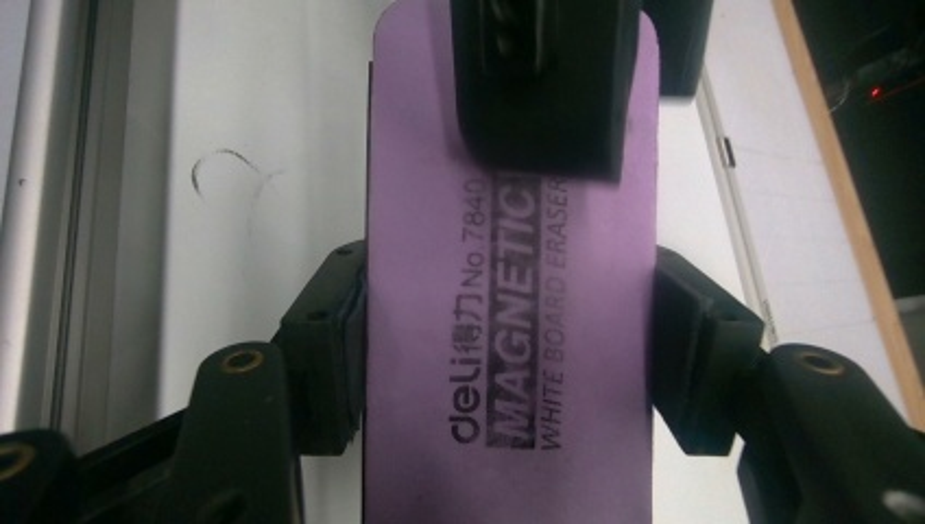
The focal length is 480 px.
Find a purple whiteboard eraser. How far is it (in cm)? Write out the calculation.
Pixel: (511, 256)
Opposite edges: (370, 261), (653, 266)
Size in the image = √((653 − 370)² + (266 − 261)²) = 283 px
True size ≈ 4.7 cm
Depth = focal length × true size ÷ size in the image = 480 × 4.7 ÷ 283 = 8.0 cm
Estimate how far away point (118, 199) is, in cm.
12.3
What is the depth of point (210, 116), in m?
0.140
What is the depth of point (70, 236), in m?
0.115
